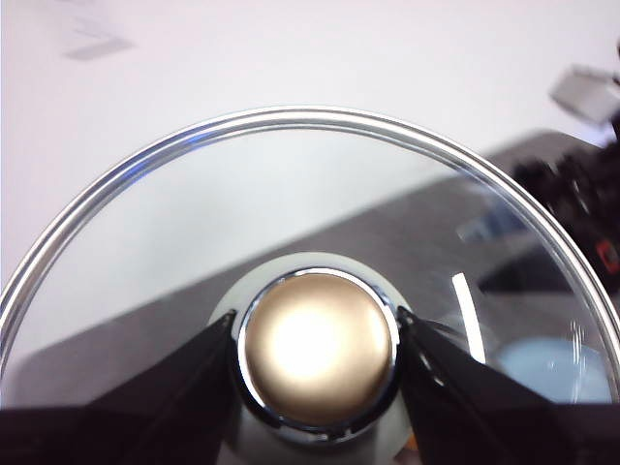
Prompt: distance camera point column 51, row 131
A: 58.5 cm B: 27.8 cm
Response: A

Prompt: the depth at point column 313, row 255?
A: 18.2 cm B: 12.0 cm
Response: B

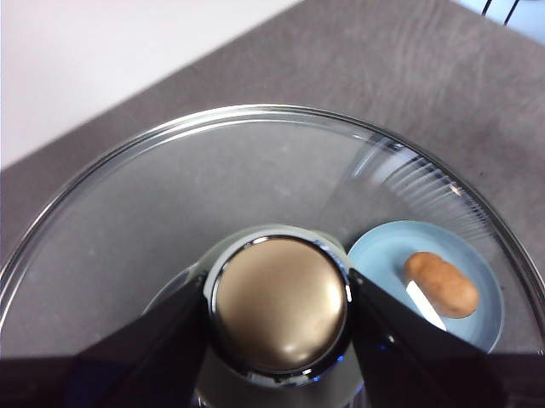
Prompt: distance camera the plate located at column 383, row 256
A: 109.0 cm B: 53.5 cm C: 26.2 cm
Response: B

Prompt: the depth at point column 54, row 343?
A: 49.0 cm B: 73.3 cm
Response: A

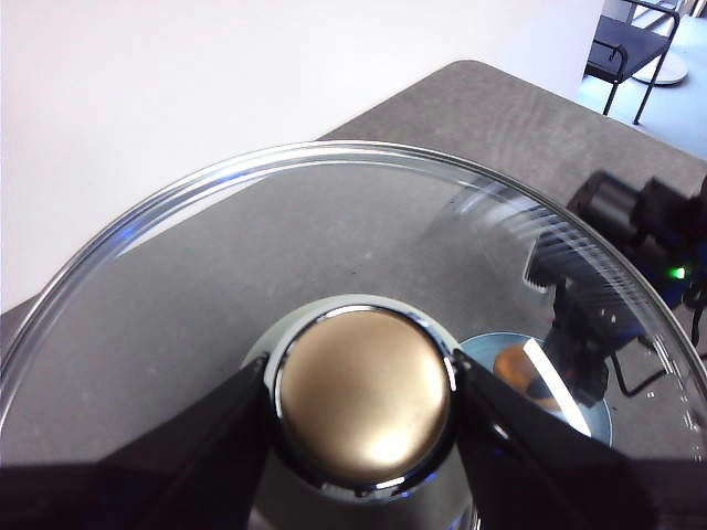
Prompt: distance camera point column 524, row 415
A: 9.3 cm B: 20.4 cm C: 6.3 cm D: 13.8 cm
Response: A

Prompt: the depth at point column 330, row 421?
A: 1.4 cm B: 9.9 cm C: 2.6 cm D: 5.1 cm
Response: B

